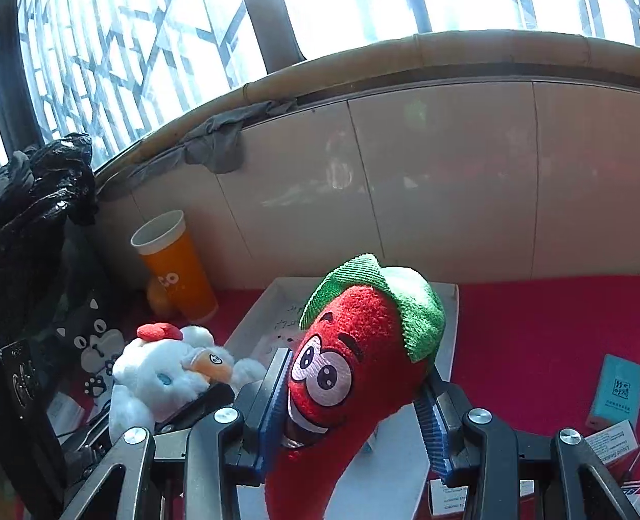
Input: Which one is closer up, the surface at column 408, row 453 or the surface at column 546, row 298?
Output: surface at column 408, row 453
Input: i need the depth for the surface at column 513, row 454
(in inches) No need to be exact. Just the number.
Output: 2
Input: How far does the surface at column 232, row 226 lie from the point of view of this shot? (in inches) No need to be exact. Just the number.
Output: 17
Input: Between the surface at column 282, row 104 and the surface at column 403, row 325, which is further from where the shot was taken?
Output: surface at column 282, row 104
Input: From the camera, how far is the surface at column 336, row 440? (in inches) No need to be exact. Just the number.
Output: 3
Input: How distant is the surface at column 403, row 325 from the surface at column 282, row 104? (in inches) No need to be exact. Just the number.
Output: 14
Input: I want to know how far the surface at column 513, row 454 is from the surface at column 408, row 453. (in inches) No need to be exact. Just the number.
Output: 8
